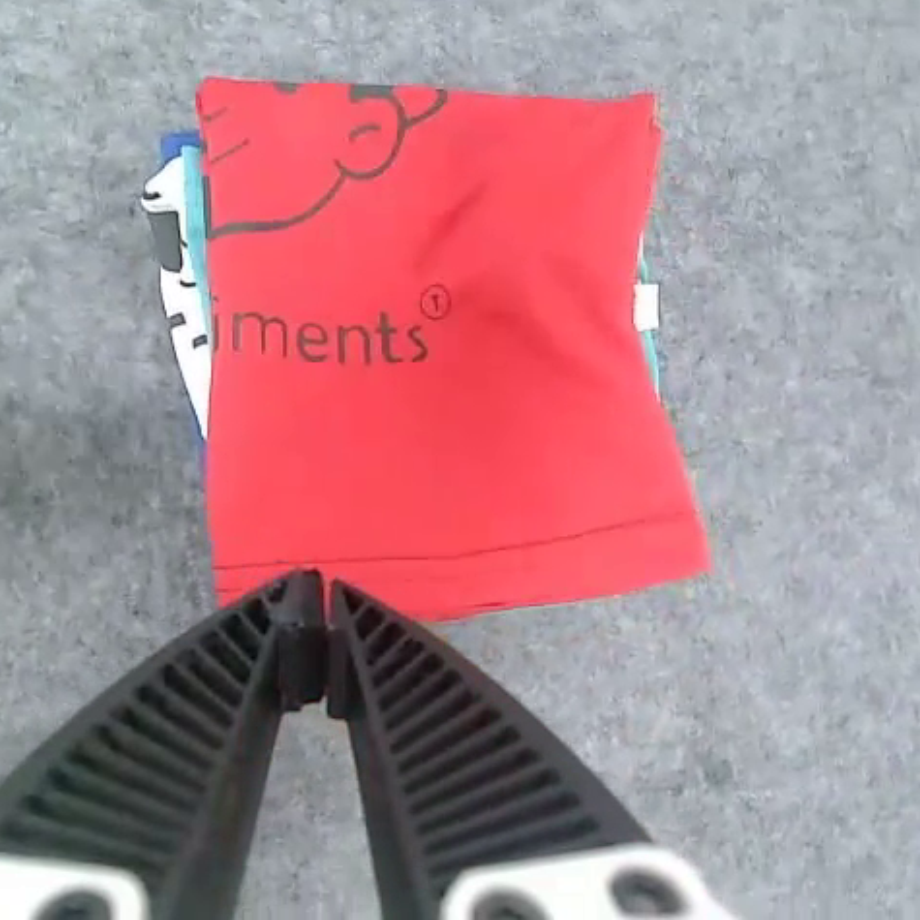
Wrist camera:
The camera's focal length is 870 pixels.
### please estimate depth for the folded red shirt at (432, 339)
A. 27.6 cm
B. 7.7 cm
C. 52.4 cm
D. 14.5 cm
A

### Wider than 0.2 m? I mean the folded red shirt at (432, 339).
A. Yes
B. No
B

